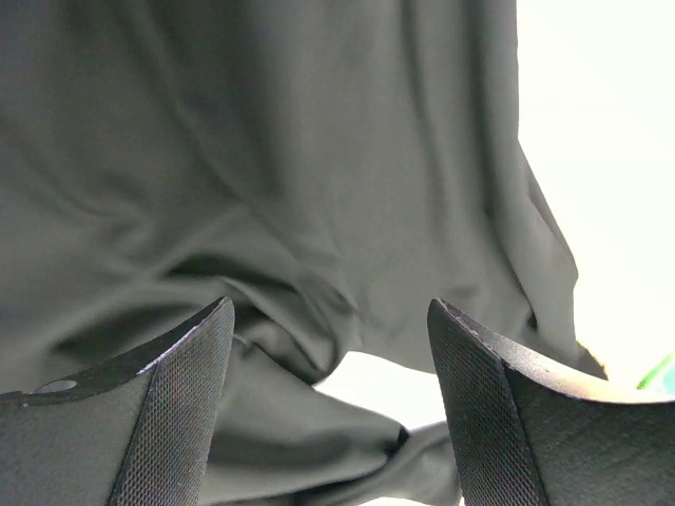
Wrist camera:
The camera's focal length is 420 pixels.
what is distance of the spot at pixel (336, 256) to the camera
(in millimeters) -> 244 millimeters
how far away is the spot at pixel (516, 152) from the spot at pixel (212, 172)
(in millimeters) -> 194 millimeters
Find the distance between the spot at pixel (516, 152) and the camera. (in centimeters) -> 26.8 centimeters
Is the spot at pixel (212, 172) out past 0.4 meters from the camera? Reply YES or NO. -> NO
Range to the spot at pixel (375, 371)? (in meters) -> 0.353 meters
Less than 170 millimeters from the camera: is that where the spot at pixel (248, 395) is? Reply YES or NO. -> NO
